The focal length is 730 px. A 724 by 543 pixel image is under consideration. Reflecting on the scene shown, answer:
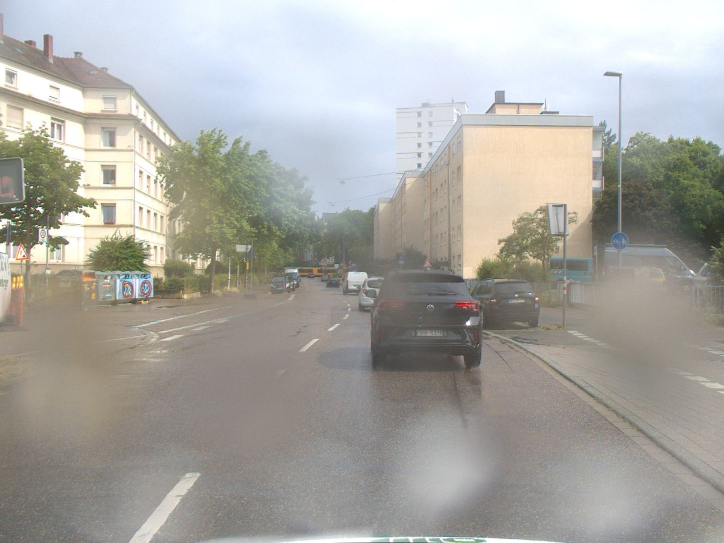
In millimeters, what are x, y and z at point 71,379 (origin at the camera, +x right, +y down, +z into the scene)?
(-4241, 1506, 10861)

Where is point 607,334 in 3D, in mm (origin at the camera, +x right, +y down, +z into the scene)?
(6236, 1524, 18301)

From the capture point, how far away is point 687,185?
67056 millimetres

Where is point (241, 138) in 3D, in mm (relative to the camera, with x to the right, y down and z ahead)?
(-8413, -8898, 51623)

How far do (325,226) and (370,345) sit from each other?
65568mm

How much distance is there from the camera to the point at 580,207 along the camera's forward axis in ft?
225

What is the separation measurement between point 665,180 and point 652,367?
65.2m

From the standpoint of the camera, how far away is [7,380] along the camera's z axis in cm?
1040

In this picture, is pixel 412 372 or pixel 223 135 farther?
pixel 223 135

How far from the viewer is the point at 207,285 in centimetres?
5333

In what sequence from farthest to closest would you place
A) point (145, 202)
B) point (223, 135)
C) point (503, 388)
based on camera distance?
point (145, 202)
point (223, 135)
point (503, 388)

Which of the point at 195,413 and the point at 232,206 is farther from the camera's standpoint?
the point at 232,206

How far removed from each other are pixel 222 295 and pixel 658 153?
45.9 meters

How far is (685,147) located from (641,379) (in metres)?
70.5

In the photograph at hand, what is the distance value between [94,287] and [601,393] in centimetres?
3018

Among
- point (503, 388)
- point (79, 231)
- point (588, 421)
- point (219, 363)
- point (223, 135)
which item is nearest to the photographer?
point (588, 421)

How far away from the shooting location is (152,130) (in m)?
71.2

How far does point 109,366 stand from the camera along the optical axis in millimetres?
12143

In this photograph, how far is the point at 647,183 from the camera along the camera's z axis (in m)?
67.4

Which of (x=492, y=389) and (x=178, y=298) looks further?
(x=178, y=298)

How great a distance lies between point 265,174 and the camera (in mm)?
51609

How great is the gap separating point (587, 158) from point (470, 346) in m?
62.2

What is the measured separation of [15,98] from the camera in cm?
5354
